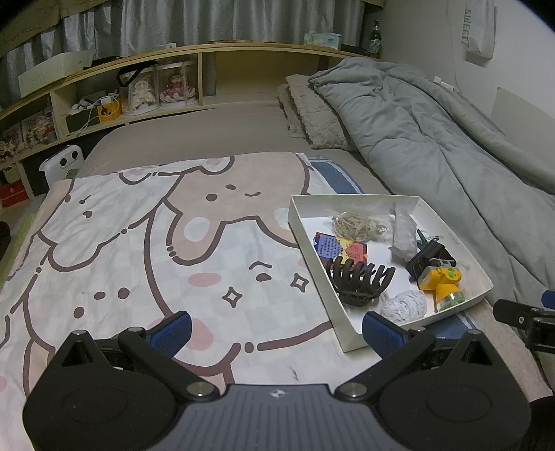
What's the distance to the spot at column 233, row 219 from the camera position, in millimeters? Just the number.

475

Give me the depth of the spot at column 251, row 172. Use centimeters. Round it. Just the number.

59

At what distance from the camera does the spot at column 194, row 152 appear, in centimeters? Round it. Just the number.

69

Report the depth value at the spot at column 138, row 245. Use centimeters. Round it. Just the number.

41

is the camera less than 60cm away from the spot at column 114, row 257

yes

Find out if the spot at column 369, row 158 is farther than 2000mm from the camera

no

